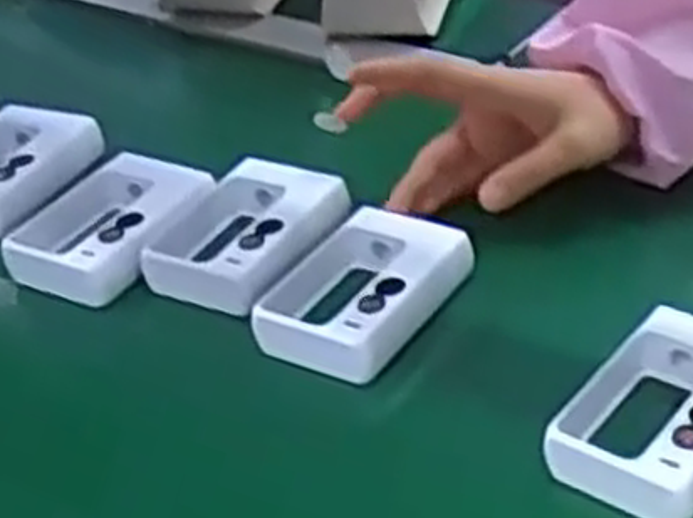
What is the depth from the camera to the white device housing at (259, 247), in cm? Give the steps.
Edge pixels: (176, 299), (306, 169)
Real size parallel to the image plane ≈ 9.5 cm
Size in pixels = √((306 − 176)² + (299 − 169)²) = 184 px
Focal length ≈ 1250 px
Depth = focal length × real size ÷ size in pixels = 1250 × 9.5 ÷ 184 = 64.5 cm
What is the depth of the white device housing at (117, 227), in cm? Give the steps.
Edge pixels: (34, 290), (195, 168)
Real size parallel to the image plane ≈ 10.6 cm
Size in pixels = √((195 − 34)² + (290 − 168)²) = 202 px
Depth = focal length × real size ÷ size in pixels = 1250 × 10.6 ÷ 202 = 65.6 cm
